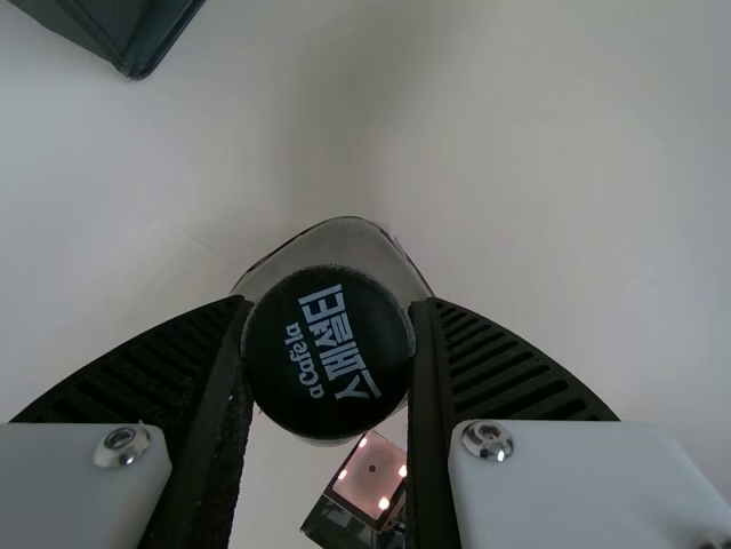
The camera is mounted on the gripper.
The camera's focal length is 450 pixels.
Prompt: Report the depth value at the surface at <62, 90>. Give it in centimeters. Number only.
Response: 28.2

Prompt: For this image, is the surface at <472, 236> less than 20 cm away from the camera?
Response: no

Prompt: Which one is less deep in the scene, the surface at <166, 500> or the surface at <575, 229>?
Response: surface at <166, 500>

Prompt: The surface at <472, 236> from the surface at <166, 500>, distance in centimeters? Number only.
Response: 23.3

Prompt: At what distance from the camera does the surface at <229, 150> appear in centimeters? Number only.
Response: 27.8

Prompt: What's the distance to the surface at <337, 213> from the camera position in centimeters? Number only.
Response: 27.3

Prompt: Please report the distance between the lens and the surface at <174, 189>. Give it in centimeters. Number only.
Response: 27.5

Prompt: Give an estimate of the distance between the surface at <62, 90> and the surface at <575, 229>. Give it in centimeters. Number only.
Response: 33.5

